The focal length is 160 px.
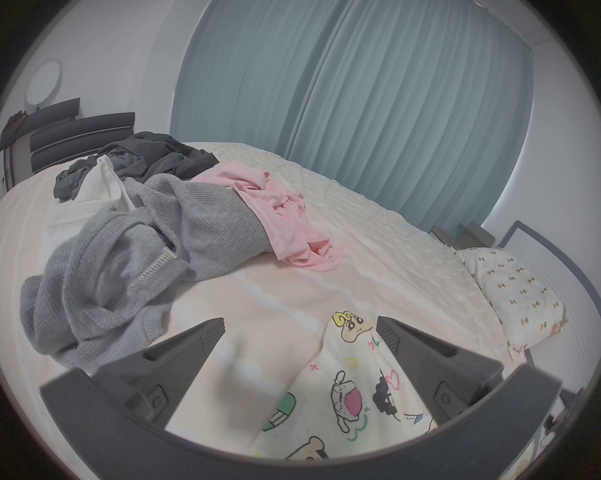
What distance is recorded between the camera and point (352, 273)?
263 mm

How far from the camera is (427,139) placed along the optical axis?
2.683ft

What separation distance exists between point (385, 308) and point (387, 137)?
1.17 m

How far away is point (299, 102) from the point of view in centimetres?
97.7

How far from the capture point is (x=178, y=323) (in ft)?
0.39

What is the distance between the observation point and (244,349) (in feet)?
0.40

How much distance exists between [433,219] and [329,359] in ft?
4.72

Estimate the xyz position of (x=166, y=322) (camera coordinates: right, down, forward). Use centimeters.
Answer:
(-12.2, 7.6, 11.3)

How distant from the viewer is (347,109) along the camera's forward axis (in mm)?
913

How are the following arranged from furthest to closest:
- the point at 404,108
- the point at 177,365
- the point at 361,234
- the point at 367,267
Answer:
the point at 404,108 → the point at 361,234 → the point at 367,267 → the point at 177,365

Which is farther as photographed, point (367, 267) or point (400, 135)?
point (400, 135)

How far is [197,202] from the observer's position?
164mm

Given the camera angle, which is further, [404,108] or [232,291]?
[404,108]

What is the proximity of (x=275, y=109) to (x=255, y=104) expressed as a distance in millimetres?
199

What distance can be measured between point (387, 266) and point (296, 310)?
23.8 cm

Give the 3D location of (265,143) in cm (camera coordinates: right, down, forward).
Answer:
(-27.8, -80.7, 121.6)

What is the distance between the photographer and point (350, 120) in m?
0.94

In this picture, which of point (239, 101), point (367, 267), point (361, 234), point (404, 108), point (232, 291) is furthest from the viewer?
point (239, 101)

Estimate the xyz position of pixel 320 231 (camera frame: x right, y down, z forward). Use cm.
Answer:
(4.3, -1.7, 33.0)

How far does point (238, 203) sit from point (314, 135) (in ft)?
3.79

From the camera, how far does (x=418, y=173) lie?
0.95m

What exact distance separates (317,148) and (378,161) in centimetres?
44.8

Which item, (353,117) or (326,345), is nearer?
(326,345)
